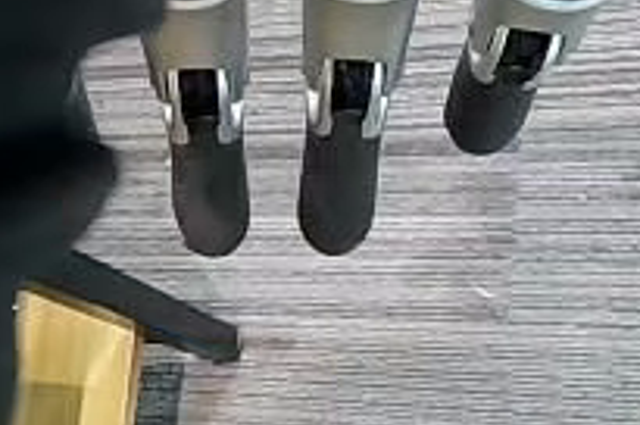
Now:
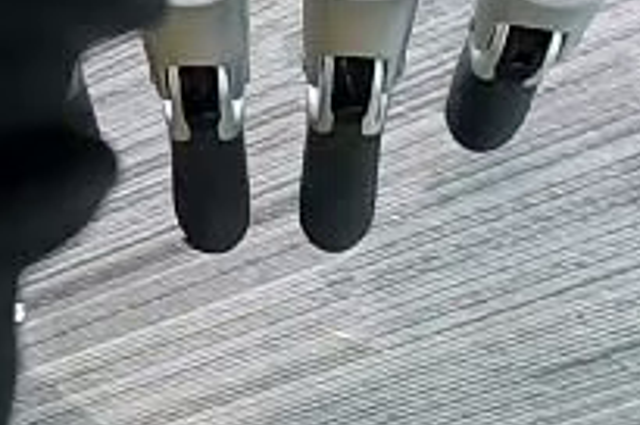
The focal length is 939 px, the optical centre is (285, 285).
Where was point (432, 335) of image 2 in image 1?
[572, 326]
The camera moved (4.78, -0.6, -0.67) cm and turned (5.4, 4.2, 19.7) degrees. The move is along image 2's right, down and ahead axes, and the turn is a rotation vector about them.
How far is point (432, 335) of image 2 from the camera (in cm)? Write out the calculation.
Match in image 1: (572, 326)
Lens distortion: small
With the camera's turn undone = (572, 326) rotated by (-5.4, -4.2, -19.7) degrees = (512, 325)
Disparity in x = 512 - 432 = 80 px
Pixels from centre = 512 - 285 = 227 px
Depth = (focal length * move right - pixels from centre * move ahead) / disparity = (939 * 4.78 - 227 * (-0.67)) / 80 = (4488.42 - (-152.09)) / 80 = 4640.51 / 80 = 58.0 cm
